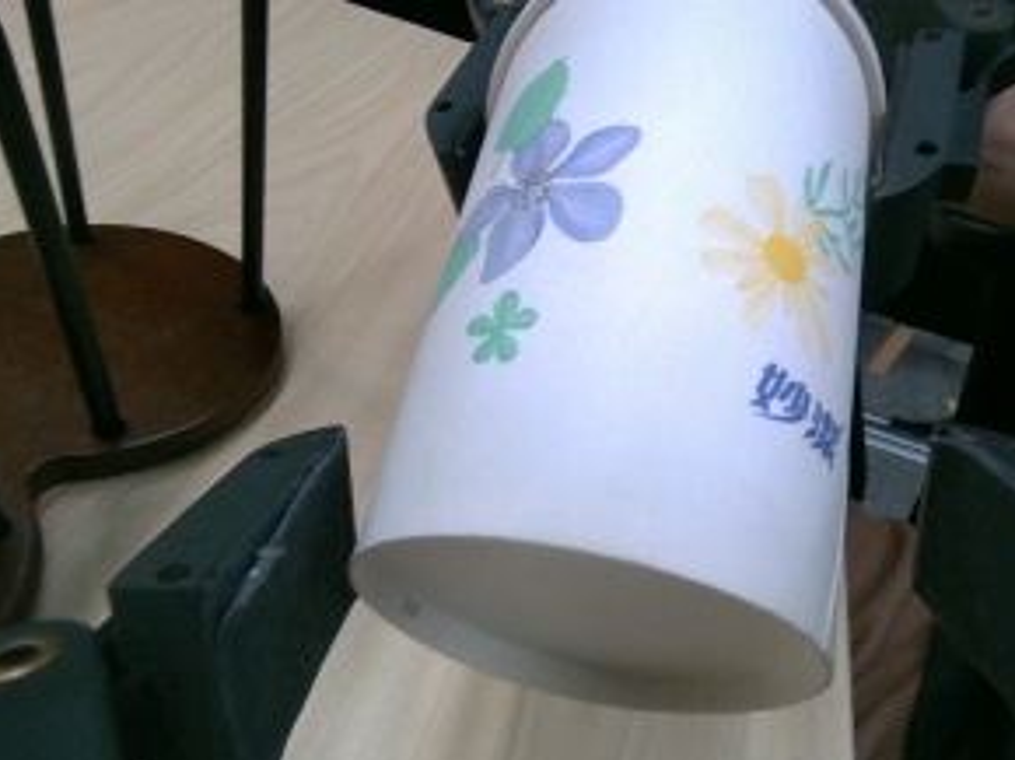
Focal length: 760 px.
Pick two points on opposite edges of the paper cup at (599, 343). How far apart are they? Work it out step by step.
True size ≈ 5.0 cm
Endpoints: (428, 328), (850, 365)
Size in pixels = √((850 - 428)² + (365 - 328)²) = 424 px
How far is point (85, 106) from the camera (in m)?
0.331
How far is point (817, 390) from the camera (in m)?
0.083
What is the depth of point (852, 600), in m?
0.311
